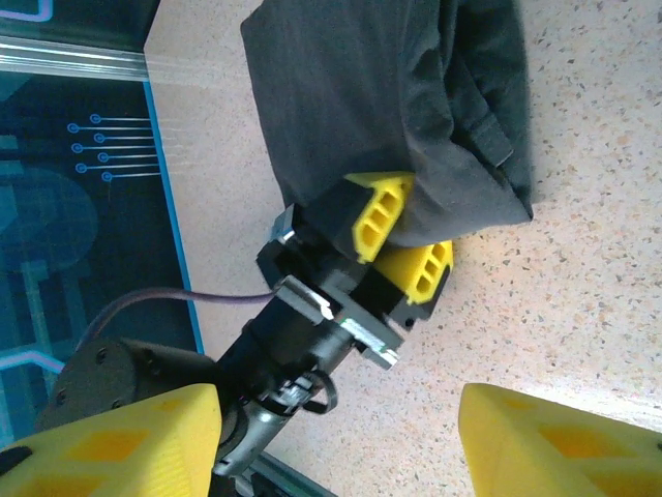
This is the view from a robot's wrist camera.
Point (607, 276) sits 193 mm from the camera.
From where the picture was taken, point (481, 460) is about 81 mm away.
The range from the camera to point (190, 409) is 77 mm.
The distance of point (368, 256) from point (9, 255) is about 705 mm.
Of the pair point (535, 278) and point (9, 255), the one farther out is point (9, 255).
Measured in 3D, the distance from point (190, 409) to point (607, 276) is 198 mm.
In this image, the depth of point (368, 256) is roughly 206 mm.
